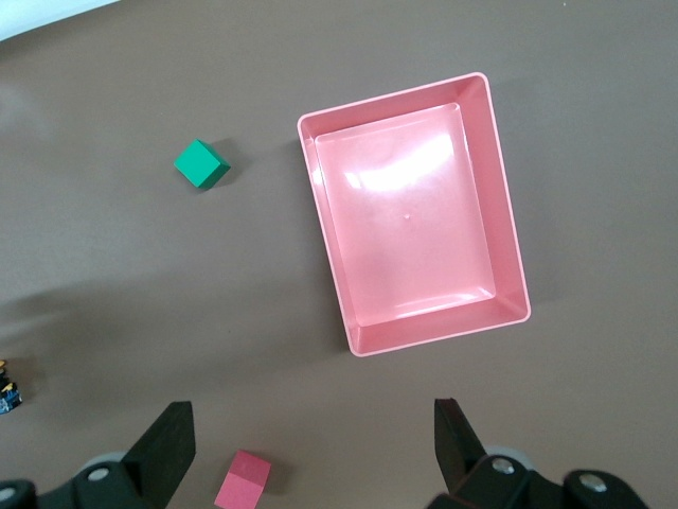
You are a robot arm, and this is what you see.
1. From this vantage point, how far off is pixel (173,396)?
Around 0.674 meters
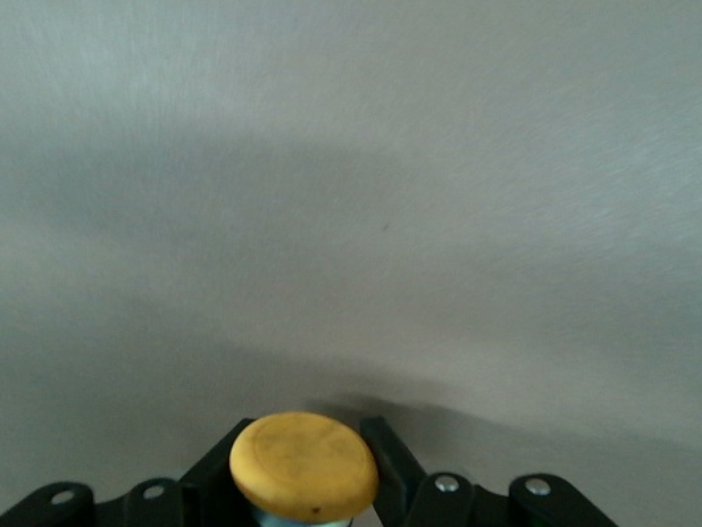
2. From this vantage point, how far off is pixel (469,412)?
Around 0.167 meters
